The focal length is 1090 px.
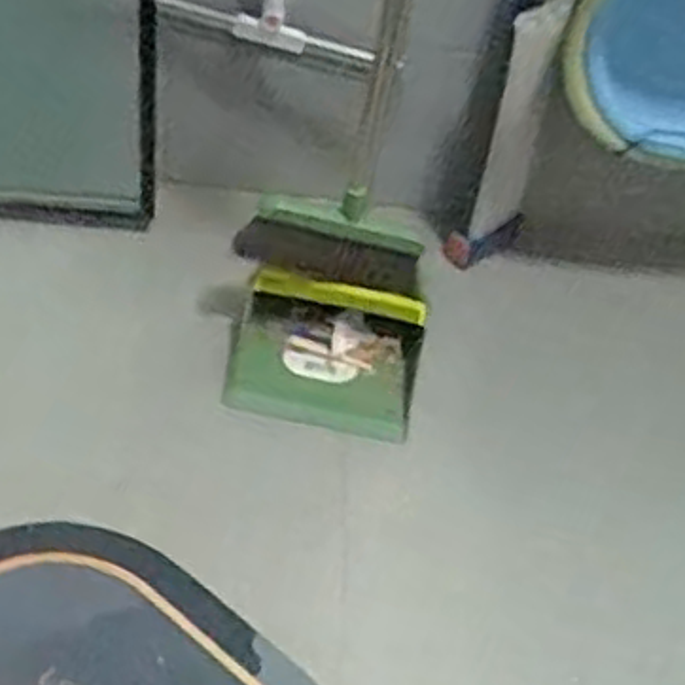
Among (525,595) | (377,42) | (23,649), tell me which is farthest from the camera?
(377,42)

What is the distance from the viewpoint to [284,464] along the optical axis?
150.5 cm

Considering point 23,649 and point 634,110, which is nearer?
point 23,649

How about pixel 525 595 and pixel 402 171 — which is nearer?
pixel 525 595

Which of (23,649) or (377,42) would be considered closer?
(23,649)

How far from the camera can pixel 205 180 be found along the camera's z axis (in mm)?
1715

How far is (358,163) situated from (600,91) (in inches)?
13.91

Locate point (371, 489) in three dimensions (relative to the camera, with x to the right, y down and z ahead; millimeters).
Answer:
(40, 201, 1487)

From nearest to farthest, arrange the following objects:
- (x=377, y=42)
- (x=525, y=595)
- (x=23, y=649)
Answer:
(x=23, y=649) < (x=525, y=595) < (x=377, y=42)

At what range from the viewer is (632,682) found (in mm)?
1399

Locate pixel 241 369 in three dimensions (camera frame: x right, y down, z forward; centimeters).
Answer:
(-14.3, 3.9, 152.6)

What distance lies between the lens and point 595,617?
4.655ft

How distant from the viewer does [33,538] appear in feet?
4.27

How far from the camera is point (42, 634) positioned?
3.905ft

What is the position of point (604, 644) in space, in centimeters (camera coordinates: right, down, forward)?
(33.9, 39.2, 140.9)

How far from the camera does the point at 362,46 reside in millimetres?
1592

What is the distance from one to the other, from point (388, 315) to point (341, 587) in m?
0.37

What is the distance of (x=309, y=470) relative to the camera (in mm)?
1501

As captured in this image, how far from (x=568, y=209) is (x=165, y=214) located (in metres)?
0.58

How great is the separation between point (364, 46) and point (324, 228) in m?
0.32

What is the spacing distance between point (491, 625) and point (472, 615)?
27mm

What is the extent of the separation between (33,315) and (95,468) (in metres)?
0.25

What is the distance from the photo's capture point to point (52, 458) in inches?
60.38
